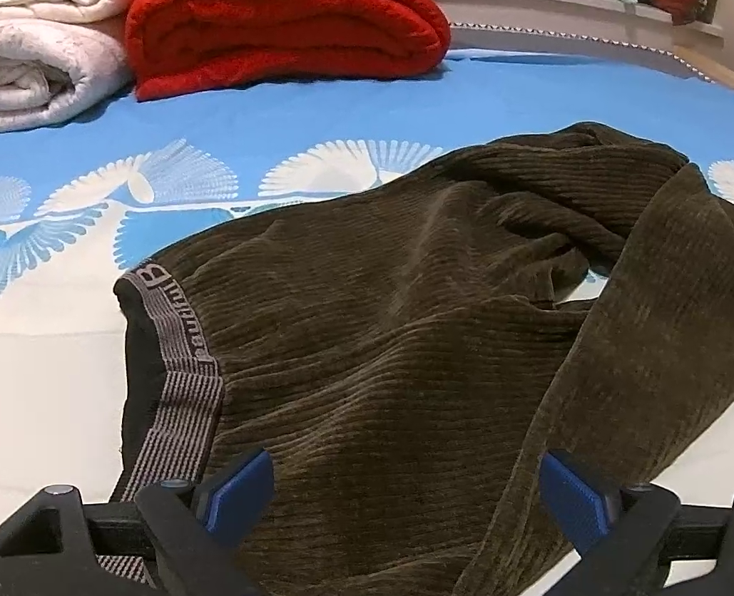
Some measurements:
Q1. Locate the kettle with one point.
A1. not visible

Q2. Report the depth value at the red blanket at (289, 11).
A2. 0.856 metres

